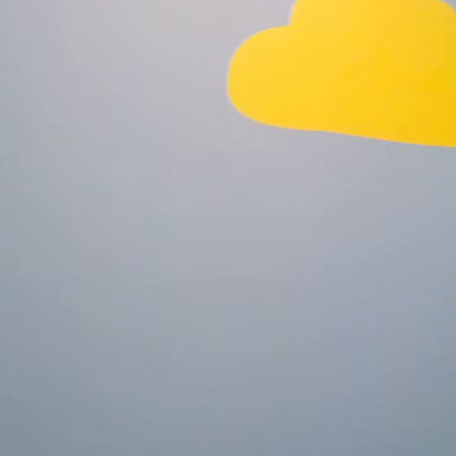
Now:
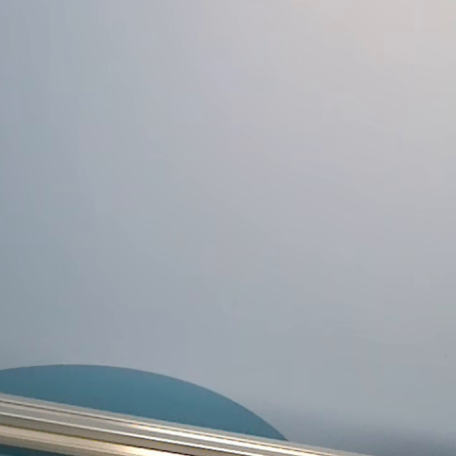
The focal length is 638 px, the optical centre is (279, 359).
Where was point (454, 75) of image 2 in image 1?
[154, 234]
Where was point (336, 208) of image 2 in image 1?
[70, 370]
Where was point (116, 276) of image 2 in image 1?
out of view
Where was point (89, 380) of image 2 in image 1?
out of view
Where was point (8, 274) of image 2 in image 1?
out of view
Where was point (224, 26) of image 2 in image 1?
out of view
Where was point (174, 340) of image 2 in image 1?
out of view
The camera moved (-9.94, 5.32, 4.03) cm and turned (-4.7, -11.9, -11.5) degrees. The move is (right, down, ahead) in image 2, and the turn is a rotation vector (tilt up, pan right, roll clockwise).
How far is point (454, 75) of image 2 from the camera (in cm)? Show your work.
In image 1: (154, 234)
Lens distortion: small, but non-square pixels can throw off triangulation
Depth by eye ≈ 47.2 cm
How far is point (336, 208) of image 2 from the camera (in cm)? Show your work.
In image 1: (70, 370)
Lens distortion: small, but non-square pixels can throw off triangulation
Depth by eye ≈ 50.9 cm
